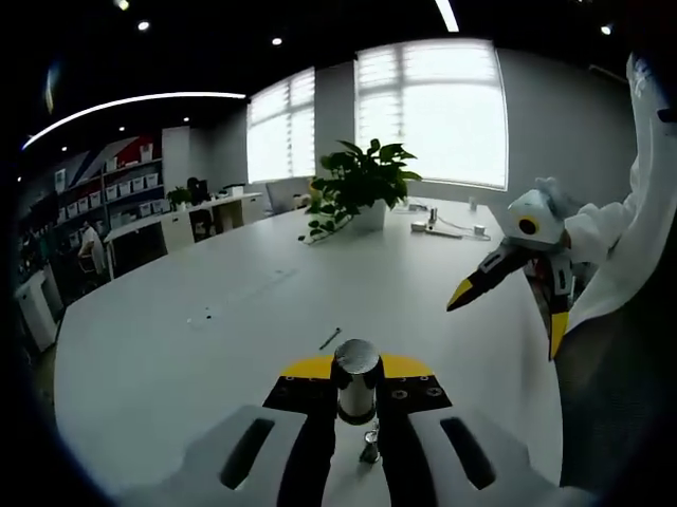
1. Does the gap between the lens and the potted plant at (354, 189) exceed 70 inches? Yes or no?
no
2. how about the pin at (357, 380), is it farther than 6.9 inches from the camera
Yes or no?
no
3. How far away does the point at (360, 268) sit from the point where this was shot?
21.9 inches
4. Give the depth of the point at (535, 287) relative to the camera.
65.8 inches
